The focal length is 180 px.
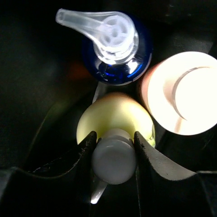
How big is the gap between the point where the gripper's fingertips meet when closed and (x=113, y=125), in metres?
0.008

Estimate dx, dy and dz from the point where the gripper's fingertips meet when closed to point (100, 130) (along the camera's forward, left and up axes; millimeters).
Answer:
(6, 12, 2)

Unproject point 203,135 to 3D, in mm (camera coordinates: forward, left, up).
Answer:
(204, -114, -32)

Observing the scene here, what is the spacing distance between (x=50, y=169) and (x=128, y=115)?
91 millimetres

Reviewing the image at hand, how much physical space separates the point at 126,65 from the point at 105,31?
3.8 cm

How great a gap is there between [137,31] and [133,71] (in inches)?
1.07

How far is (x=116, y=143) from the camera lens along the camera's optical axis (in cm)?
11.2

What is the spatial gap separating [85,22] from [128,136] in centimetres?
8.0

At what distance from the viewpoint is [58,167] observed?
8.0 cm

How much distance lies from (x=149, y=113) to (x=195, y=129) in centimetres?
4.8

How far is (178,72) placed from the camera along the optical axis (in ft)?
0.427

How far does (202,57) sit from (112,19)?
0.079 metres

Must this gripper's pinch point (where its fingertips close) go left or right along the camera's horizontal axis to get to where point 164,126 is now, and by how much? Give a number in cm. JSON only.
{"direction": "right", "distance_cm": 4.1}

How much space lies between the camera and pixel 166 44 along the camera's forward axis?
24.9 centimetres

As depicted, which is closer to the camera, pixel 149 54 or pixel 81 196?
pixel 81 196

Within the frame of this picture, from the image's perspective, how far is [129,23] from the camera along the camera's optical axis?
0.089 m

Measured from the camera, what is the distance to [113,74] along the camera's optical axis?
0.132m

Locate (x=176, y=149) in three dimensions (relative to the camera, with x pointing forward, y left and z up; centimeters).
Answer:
(24.2, -9.5, -5.8)

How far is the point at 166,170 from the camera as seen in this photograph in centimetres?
7.3

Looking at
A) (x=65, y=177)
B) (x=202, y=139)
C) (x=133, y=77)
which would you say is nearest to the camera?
(x=65, y=177)

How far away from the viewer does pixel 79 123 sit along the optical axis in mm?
167

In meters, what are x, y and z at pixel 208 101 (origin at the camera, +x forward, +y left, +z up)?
(0.118, -0.069, 0.005)

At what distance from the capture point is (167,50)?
0.252m

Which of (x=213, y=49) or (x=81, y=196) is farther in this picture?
(x=213, y=49)

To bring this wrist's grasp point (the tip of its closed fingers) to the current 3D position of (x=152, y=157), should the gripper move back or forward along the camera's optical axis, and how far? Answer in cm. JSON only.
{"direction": "back", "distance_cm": 5.9}

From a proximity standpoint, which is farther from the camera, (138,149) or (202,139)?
(202,139)

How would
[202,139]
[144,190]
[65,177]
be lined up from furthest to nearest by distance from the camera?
[202,139]
[144,190]
[65,177]
